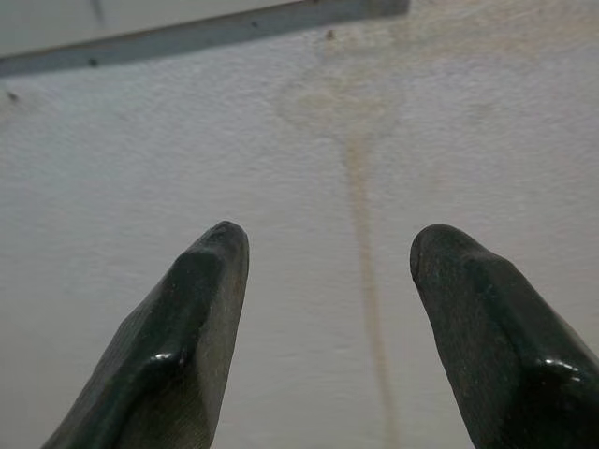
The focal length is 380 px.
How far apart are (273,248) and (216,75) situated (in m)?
0.10

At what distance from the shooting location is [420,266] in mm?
97

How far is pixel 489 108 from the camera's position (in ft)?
0.57

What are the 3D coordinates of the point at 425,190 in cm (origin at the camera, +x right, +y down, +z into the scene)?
(6.6, -1.5, 19.7)

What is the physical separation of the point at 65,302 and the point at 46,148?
11.9 cm

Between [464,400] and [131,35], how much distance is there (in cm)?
18.8

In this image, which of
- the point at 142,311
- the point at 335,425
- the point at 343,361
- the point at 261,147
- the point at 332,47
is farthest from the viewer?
the point at 335,425

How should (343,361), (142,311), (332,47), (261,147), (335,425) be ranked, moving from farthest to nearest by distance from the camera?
(335,425) > (343,361) > (261,147) > (332,47) > (142,311)

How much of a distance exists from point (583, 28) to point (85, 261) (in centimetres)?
29.1

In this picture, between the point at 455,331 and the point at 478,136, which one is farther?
the point at 478,136

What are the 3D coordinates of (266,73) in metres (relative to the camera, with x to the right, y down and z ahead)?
(-0.015, -0.068, 0.175)

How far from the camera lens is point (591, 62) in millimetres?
161

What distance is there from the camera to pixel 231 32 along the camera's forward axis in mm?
167

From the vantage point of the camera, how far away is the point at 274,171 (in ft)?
0.66

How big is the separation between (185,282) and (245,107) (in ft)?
0.44

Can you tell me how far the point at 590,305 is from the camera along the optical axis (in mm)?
222

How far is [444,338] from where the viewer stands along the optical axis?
8.3 cm

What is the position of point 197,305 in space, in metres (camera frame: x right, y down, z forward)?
(-0.017, 0.014, 0.063)

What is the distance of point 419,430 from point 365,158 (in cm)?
23.5

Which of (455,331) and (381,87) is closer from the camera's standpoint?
(455,331)

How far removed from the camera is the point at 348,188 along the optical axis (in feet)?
0.66

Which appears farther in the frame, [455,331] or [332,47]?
[332,47]

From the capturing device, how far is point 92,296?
0.853ft
